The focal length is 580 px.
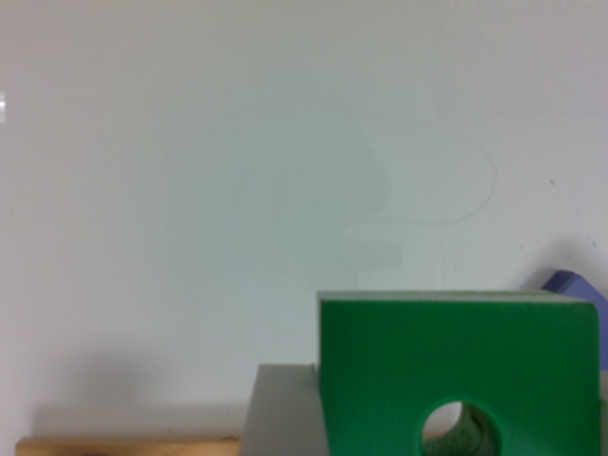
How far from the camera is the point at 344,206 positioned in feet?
1.245

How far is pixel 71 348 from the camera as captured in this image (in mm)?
380

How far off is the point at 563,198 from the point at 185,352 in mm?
266

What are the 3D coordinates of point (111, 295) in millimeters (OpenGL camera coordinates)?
(-126, -44, -379)

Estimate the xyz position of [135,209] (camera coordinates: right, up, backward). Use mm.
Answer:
(-109, 11, -378)

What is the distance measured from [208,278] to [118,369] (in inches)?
3.24

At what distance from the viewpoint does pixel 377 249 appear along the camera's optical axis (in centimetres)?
38.1

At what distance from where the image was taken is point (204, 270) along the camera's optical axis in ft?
1.247

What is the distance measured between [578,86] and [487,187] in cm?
8.7

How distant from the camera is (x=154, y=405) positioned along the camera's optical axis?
0.381 metres

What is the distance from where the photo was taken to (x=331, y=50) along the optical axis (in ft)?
1.235

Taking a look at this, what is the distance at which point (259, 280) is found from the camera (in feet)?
1.249

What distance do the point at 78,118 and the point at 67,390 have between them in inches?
6.90

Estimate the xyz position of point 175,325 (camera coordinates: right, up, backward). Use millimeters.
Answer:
(-84, -65, -381)

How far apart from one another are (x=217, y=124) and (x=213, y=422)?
194mm

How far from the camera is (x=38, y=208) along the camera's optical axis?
0.377m

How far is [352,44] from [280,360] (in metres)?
0.210

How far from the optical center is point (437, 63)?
37.8 cm
